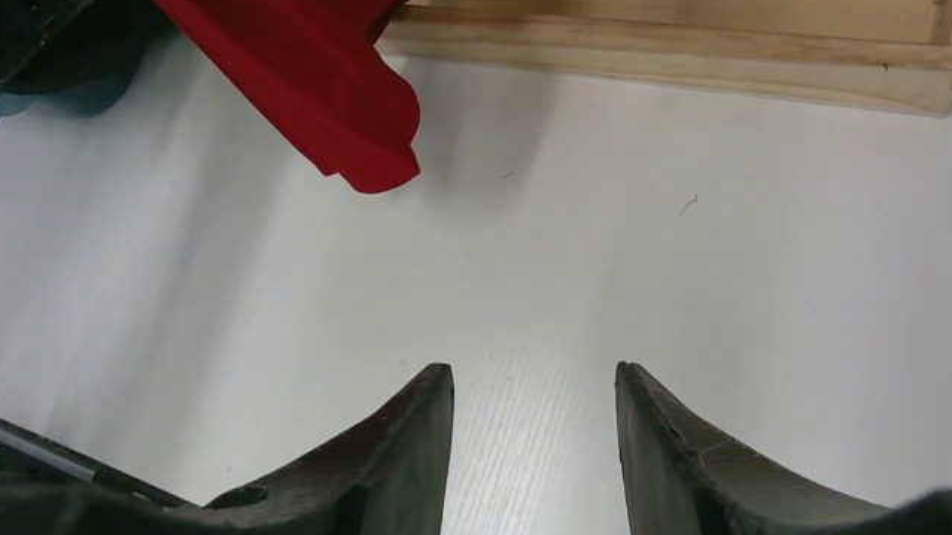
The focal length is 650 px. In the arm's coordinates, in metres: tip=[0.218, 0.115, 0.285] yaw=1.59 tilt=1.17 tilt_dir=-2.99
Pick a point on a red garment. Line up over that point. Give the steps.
Red garment: pixel (280, 5)
Spot straight below the gripper: (670, 435)
Error right in the picture ≈ -0.169 m
Error up in the picture ≈ 0.215 m
Picture right, in the arm's axes = (cos(yaw), sin(yaw)) = (cos(1.59), sin(1.59)) = (-0.019, 1.000)
Picture up, in the arm's axes = (-sin(yaw), cos(yaw)) = (-1.000, -0.019)
Move = error right × picture right + error up × picture up = -0.169 × (-0.019, 1.000) + 0.215 × (-1.000, -0.019) = (-0.212, -0.173) m
Goal = tip + move = (0.218, 0.115) + (-0.212, -0.173) = (0.006, -0.058) m
Length of the move = √((-0.212)² + (-0.173)²) = 0.274 m
Lined up to begin with (within 0.02 m)? 0.274 ≥ 0.02, so no
